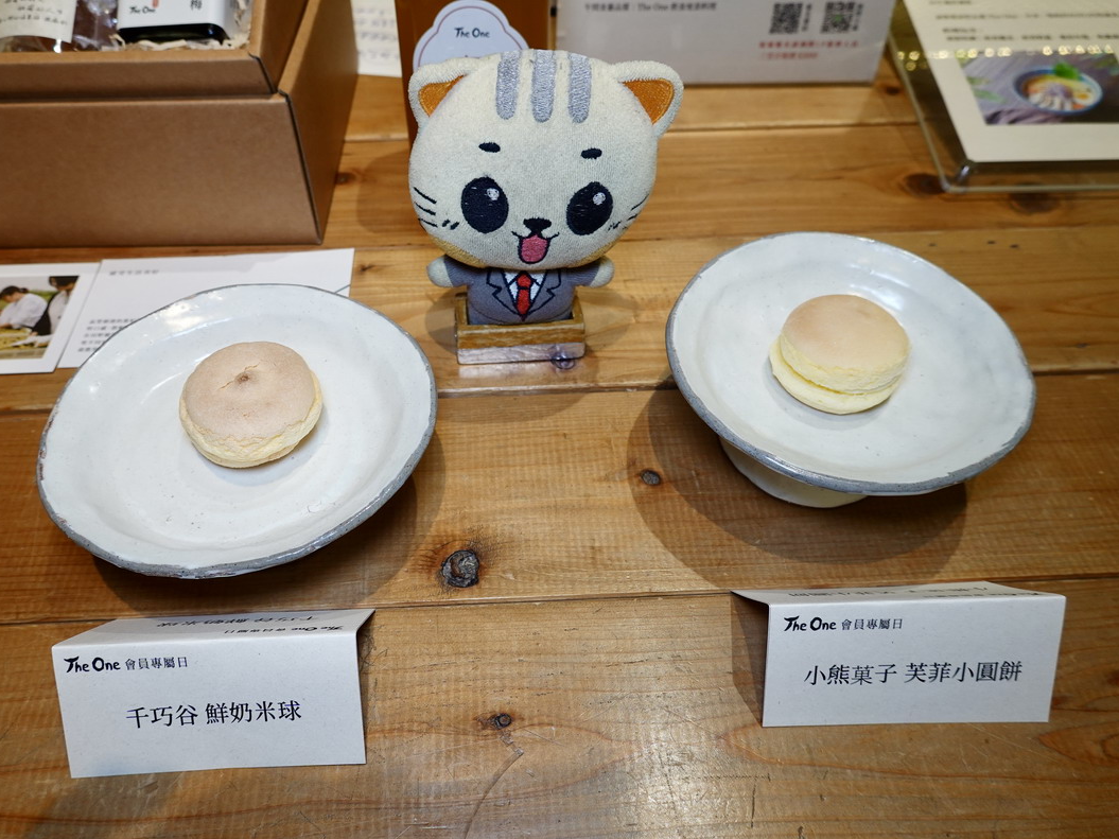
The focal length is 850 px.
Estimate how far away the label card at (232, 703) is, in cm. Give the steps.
Edges: (59, 700), (359, 684)
Actual size ≈ 11.0 cm
Size in pixels = √((359 − 59)² + (700 − 684)²) = 300 px
Distance = focal length × actual size / size in pixels = 850 × 11.0 / 300 = 31.2 cm
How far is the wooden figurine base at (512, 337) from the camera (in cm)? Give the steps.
Edges: (454, 328), (585, 328)
Actual size ≈ 6.8 cm
Size in pixels = 585 − 454 = 131 px
Distance = focal length × actual size / size in pixels = 850 × 6.8 / 131 = 44.1 cm
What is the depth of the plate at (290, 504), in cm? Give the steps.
Edges: (42, 432), (434, 432)
Actual size ≈ 16.9 cm
Size in pixels = 434 − 42 = 392 px
Distance = focal length × actual size / size in pixels = 850 × 16.9 / 392 = 36.6 cm
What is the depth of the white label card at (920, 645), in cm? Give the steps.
Edges: (765, 655), (1058, 651)
Actual size ≈ 10.9 cm
Size in pixels = √((1058 − 765)² + (655 − 651)²) = 293 px
Distance = focal length × actual size / size in pixels = 850 × 10.9 / 293 = 31.6 cm
